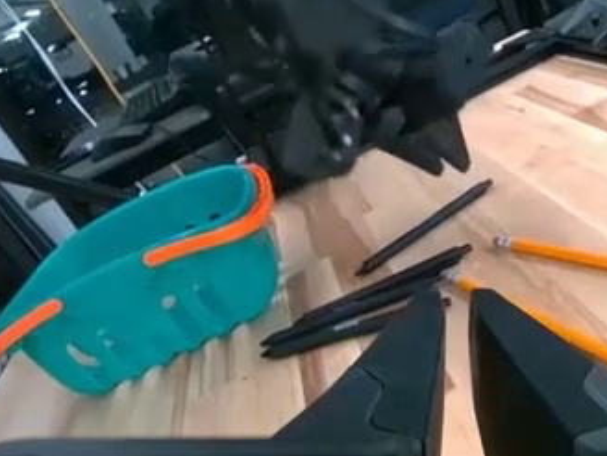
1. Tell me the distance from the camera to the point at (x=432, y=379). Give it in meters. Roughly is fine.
about 0.07 m
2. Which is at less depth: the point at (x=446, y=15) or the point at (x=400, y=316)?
the point at (x=400, y=316)
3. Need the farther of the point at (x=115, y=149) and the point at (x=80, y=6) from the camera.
the point at (x=80, y=6)
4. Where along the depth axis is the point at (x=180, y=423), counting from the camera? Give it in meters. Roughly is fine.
about 0.44 m
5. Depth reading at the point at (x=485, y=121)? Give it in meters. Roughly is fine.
about 0.65 m
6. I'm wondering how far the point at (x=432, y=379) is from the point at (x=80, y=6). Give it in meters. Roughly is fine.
about 3.94 m
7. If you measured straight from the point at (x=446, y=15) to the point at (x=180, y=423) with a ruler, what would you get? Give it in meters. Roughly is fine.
about 3.36 m
